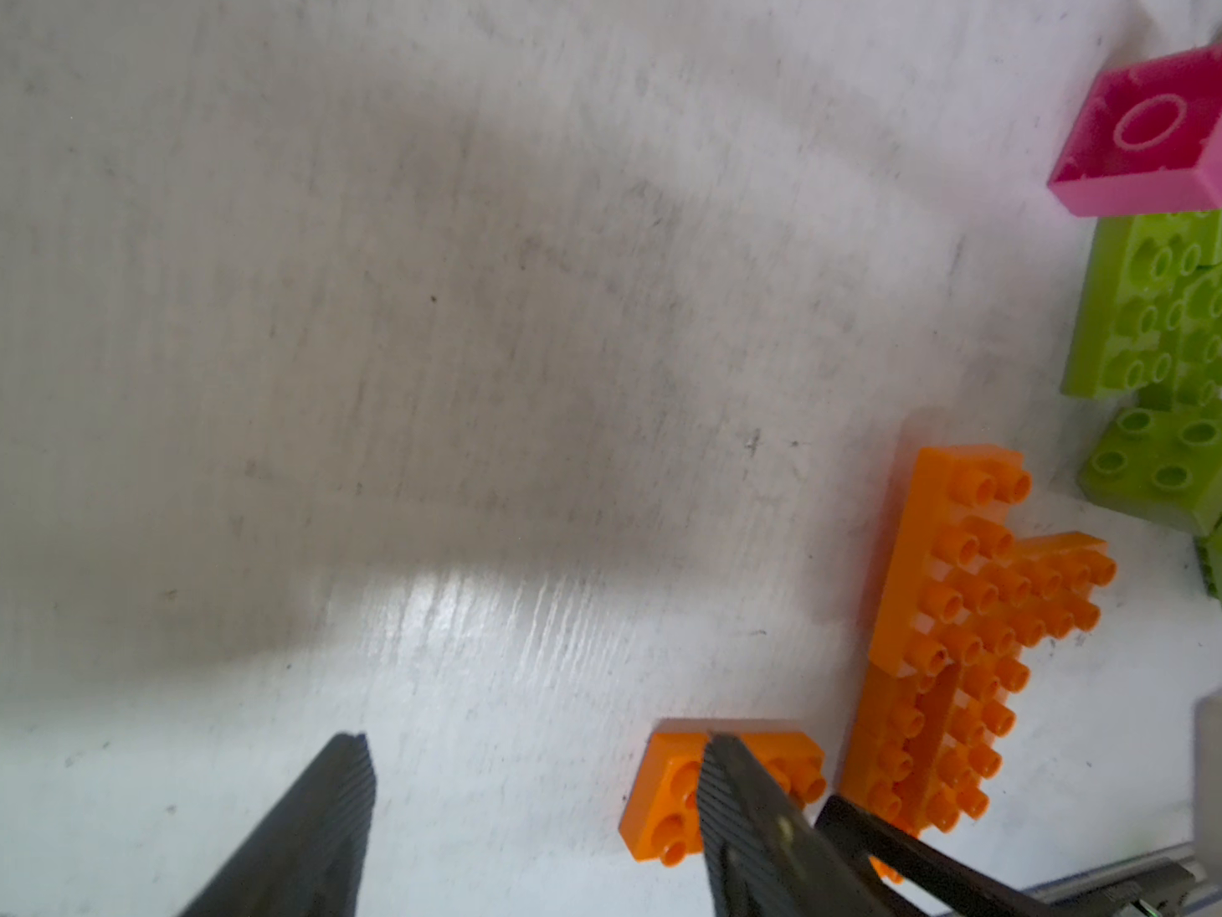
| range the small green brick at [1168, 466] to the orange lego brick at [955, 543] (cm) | 10 |
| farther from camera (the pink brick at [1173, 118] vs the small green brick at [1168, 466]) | small green brick |
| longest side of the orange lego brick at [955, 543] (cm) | 6 |
